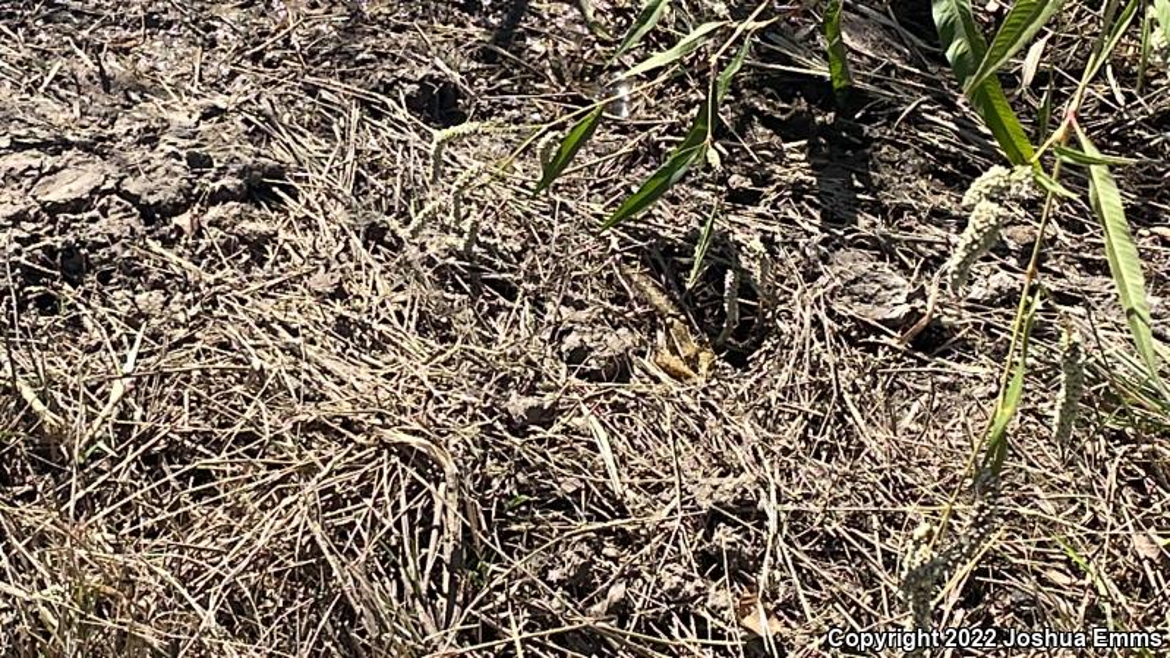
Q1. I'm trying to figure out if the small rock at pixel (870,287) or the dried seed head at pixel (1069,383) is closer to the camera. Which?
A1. dried seed head

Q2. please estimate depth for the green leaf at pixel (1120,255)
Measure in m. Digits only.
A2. 0.83

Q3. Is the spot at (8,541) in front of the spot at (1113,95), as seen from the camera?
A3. yes

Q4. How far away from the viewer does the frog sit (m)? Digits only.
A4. 1.21

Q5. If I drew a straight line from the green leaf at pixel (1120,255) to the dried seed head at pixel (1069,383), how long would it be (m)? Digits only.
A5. 0.09

